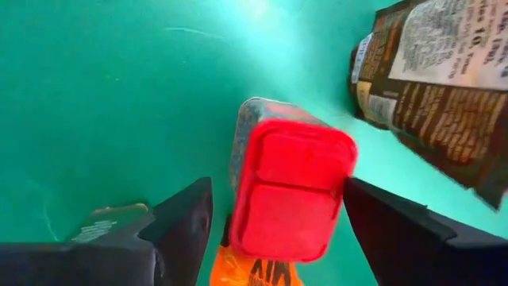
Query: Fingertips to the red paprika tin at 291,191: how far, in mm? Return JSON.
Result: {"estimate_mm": 9}
